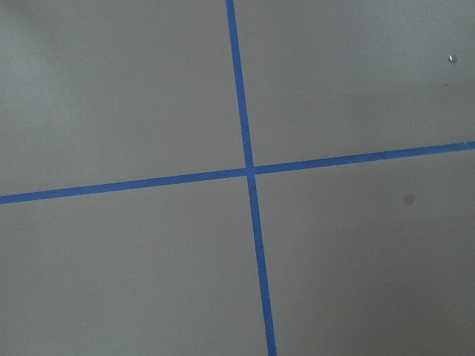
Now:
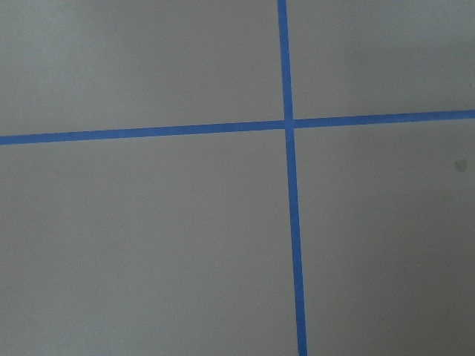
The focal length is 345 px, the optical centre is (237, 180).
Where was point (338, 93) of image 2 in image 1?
[293, 141]
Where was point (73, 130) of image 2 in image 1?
[51, 188]
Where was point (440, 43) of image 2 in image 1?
[380, 90]
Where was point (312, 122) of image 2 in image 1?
[271, 167]
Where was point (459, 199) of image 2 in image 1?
[409, 231]
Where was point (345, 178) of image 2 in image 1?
[304, 217]
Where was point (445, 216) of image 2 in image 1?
[398, 247]
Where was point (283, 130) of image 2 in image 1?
[245, 177]
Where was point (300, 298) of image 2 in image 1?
[271, 333]
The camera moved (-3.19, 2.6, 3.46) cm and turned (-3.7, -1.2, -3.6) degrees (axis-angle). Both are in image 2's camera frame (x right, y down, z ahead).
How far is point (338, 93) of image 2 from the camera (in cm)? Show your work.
In image 1: (293, 141)
Lens distortion: small
Without the rotation = (293, 141) rotated by (3.7, 1.2, 3.6) degrees = (304, 122)
Shift in x = 304 - 338 = -34 px
Pixels from centre = 304 - 237 = 67 px
Depth = (focal length * move right - pixels from centre * move ahead) / shift = (345 * (-3.19) - 67 * 3.46) / (-34) = (-1100.55 - 231.82) / (-34) = -1332.37 / (-34) = 39.2 cm
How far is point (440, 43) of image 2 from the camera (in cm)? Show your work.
In image 1: (380, 90)
Lens distortion: small
Without the rotation = (380, 90) rotated by (3.7, 1.2, 3.6) degrees = (398, 75)
Shift in x = 398 - 440 = -42 px
Pixels from centre = 398 - 237 = 161 px
Depth = (focal length * move right - pixels from centre * move ahead) / shift = (345 * (-3.19) - 161 * 3.46) / (-42) = (-1100.55 - 557.06) / (-42) = -1657.61 / (-42) = 39.5 cm
